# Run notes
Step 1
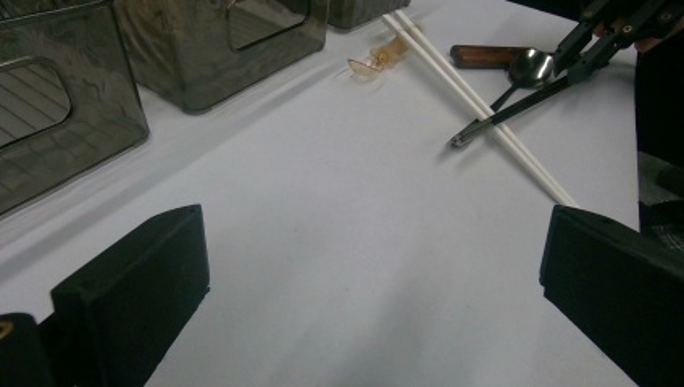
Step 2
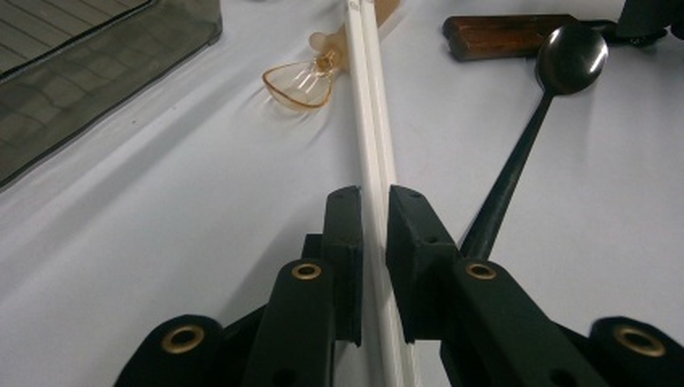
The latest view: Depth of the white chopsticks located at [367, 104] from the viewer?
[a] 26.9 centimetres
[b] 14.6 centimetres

[b]

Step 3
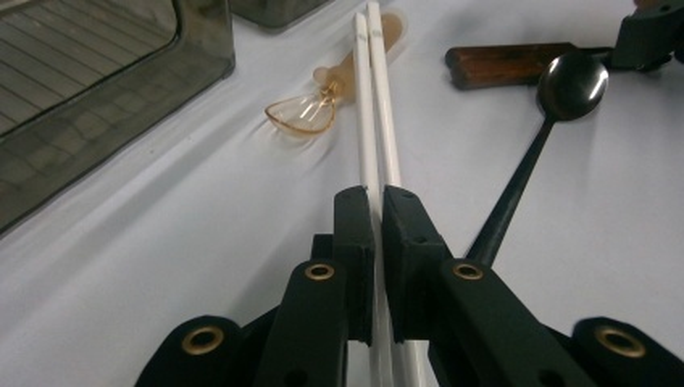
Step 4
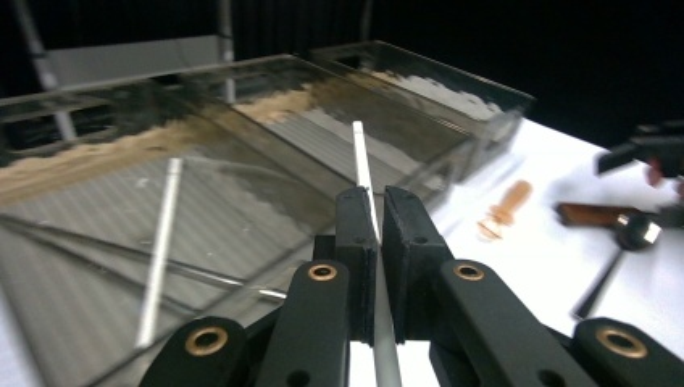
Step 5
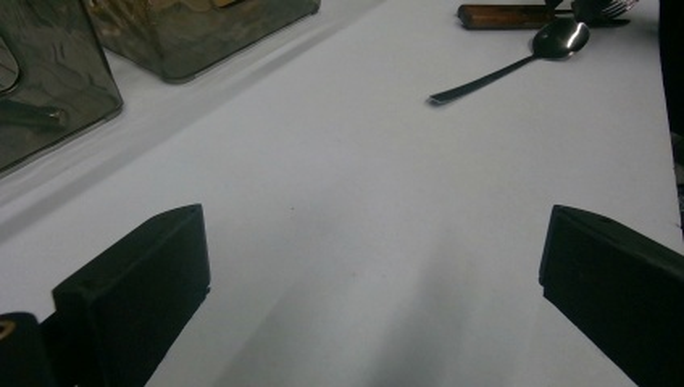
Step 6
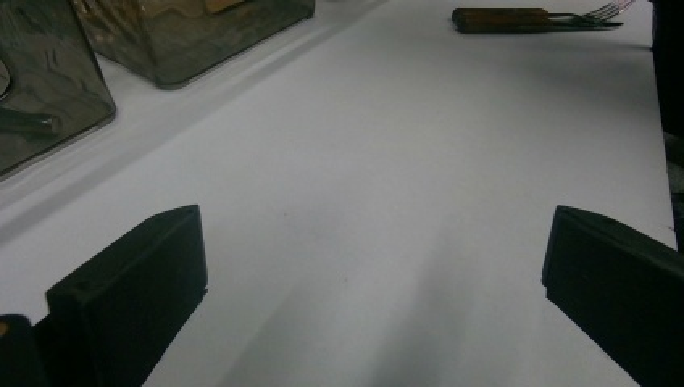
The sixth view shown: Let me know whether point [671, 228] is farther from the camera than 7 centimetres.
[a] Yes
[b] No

[a]

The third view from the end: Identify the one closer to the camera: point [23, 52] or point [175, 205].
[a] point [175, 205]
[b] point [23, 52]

[a]

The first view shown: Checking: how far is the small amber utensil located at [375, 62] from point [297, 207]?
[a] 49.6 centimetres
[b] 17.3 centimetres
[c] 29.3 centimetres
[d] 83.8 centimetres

[b]

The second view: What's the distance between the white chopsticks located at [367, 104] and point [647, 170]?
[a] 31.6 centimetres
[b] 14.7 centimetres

[b]

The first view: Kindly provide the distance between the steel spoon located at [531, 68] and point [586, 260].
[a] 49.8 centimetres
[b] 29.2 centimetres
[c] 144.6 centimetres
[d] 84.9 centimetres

[b]

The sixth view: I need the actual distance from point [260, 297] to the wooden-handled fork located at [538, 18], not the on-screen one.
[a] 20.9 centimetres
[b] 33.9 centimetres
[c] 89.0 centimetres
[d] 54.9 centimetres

[b]

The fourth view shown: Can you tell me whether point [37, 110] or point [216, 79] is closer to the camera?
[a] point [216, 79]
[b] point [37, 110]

[b]

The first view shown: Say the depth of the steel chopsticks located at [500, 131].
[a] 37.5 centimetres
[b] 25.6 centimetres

[b]

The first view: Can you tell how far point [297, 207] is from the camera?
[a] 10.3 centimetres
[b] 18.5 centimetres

[b]

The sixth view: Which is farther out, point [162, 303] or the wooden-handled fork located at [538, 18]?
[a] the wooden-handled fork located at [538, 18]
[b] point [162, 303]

[a]

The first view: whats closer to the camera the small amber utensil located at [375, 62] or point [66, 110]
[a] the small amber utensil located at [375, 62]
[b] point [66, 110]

[b]

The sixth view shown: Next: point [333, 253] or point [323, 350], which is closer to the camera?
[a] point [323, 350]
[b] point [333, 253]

[a]

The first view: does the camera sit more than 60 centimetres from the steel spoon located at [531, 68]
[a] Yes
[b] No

[b]

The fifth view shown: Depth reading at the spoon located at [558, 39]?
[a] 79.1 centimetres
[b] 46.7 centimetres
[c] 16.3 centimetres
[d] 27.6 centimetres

[d]

